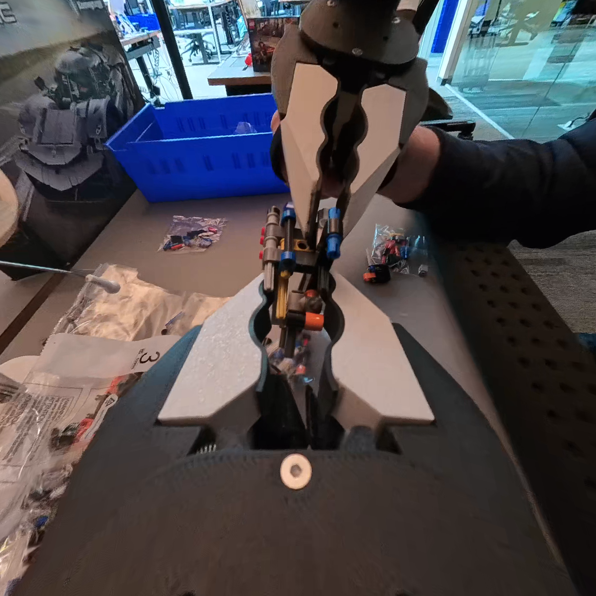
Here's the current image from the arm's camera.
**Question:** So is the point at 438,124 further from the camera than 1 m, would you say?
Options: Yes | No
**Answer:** No

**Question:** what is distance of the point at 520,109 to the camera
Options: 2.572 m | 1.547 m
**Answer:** 2.572 m

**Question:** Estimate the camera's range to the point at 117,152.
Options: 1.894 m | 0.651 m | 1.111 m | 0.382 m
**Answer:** 0.382 m

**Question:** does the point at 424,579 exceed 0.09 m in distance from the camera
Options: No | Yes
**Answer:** No

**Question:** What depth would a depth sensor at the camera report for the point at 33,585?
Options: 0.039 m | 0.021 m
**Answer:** 0.039 m

